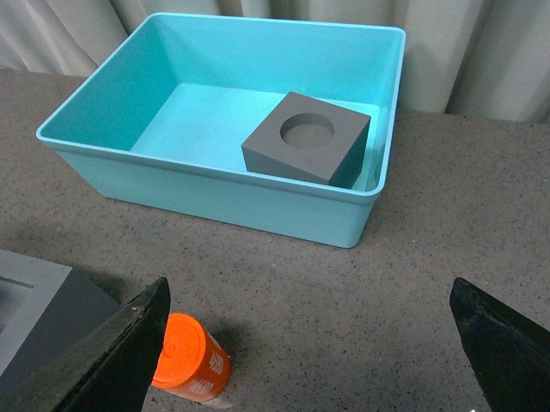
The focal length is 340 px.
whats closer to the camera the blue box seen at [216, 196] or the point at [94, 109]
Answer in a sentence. Pretty sure it's the blue box seen at [216, 196].
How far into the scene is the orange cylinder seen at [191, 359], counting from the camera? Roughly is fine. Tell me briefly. About 21 cm.
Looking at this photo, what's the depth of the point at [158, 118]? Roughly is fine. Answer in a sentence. That's 47 cm.
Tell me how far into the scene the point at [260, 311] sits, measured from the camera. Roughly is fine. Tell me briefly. 30 cm, roughly.
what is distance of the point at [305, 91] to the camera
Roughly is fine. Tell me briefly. Depth: 46 cm.
